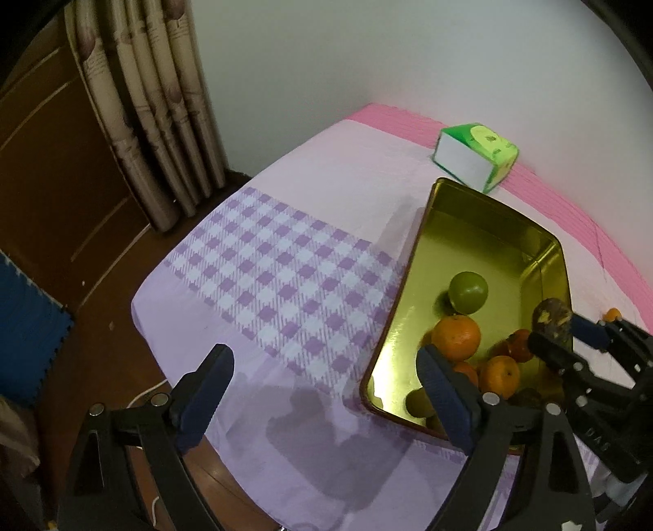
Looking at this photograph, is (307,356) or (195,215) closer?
(307,356)

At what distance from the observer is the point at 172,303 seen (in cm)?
21.3

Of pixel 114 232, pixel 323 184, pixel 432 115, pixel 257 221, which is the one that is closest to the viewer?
pixel 257 221

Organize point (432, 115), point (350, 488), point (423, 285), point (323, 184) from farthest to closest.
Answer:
point (432, 115), point (323, 184), point (423, 285), point (350, 488)

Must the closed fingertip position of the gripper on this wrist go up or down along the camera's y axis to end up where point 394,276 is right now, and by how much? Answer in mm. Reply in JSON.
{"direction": "up", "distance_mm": 36}

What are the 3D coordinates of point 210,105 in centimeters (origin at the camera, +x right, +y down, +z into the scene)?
(-44.8, -67.0, 74.2)

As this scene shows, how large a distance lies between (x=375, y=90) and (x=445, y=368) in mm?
582

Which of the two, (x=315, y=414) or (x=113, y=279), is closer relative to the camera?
(x=315, y=414)

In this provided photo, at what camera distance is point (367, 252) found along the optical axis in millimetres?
240

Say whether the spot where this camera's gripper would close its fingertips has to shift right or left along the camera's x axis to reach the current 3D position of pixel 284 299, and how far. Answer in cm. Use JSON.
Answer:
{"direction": "left", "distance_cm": 3.5}

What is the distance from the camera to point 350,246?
244mm

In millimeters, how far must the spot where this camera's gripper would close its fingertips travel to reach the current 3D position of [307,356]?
67

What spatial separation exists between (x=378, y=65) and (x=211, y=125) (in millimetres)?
722

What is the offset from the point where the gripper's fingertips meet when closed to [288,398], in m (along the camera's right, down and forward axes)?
(-0.027, 0.056, 0.043)

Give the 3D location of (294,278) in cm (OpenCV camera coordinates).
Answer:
(-2.8, 0.1, 22.6)

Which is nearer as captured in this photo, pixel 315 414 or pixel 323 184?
pixel 315 414

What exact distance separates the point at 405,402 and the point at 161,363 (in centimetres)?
21.0

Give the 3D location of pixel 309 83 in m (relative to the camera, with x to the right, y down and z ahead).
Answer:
(-0.040, -0.499, 0.510)

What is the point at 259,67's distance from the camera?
1.709 feet

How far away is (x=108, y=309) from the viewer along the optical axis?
29.87 inches

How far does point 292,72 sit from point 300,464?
765 mm

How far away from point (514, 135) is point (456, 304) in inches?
16.82

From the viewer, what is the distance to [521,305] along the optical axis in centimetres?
20.9

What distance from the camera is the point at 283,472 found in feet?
0.468

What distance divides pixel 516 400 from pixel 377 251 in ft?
0.630

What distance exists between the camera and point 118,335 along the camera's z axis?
0.707m

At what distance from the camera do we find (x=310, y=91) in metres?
0.527
